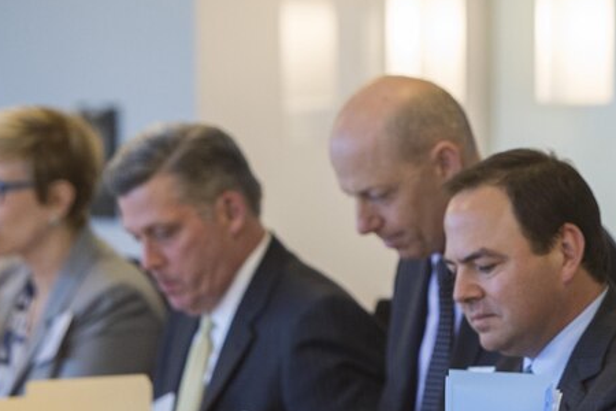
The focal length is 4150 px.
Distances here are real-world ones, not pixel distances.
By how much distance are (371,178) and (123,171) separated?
75 centimetres

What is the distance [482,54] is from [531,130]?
41cm

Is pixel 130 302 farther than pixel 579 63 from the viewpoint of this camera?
No

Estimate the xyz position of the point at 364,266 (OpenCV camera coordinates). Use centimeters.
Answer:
(17, 18, 1237)

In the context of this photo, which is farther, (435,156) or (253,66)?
(253,66)

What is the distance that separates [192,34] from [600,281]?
4956 mm

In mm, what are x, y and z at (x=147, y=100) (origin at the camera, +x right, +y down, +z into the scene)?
(-480, -312, 12413)

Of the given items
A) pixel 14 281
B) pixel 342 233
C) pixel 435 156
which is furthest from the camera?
pixel 342 233

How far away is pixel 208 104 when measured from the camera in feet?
38.9

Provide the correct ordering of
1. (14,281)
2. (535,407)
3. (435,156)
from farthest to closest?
(14,281) > (435,156) > (535,407)

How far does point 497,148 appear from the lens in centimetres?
1237

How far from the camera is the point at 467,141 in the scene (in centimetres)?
888

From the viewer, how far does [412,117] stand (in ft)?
28.6

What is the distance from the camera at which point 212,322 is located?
9.04 m

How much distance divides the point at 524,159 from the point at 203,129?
220cm

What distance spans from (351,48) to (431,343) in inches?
156

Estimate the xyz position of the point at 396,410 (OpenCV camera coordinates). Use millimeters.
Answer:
(179, 414, 8391)

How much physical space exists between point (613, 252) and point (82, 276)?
7.95 feet

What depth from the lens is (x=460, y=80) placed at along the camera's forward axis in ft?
39.6

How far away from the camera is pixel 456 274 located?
23.3 ft

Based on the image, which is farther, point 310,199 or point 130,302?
point 310,199

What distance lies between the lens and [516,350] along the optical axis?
278 inches

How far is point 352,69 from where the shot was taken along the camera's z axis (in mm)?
12232
